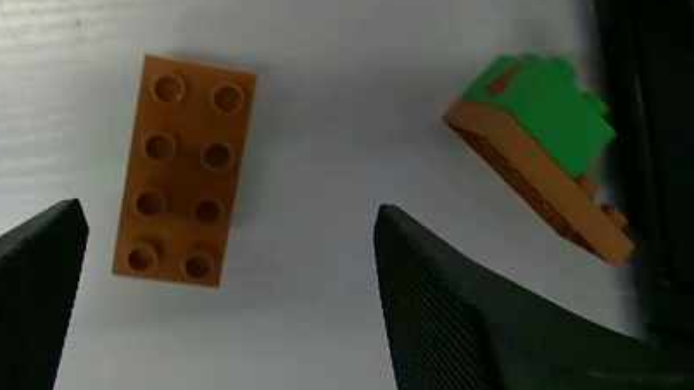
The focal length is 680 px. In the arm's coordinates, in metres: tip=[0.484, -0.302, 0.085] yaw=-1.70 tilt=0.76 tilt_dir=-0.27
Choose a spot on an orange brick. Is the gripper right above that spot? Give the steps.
Orange brick: pixel (187, 168)
Going straight down, the gripper lands at: (214, 178)
Gap right in the image ≈ -0.007 m
Gap up in the image ≈ 0.002 m
Image right, in the arm's axes = (cos(yaw), sin(yaw)) = (cos(-1.70), sin(-1.70)) = (-0.129, -0.992)
Image up, in the arm's axes = (-sin(yaw), cos(yaw)) = (0.992, -0.129)
Move = gap right · image right + gap up · image up = -0.007 · (-0.129, -0.992) + 0.002 · (0.992, -0.129) = (0.003, 0.007) m
Target = tip + move = (0.484, -0.302) + (0.003, 0.007) = (0.487, -0.295) m
Distance to move = √(0.003² + 0.007²) = 0.008 m
Lined up (within 0.02 m)? 0.008 < 0.02, so yes
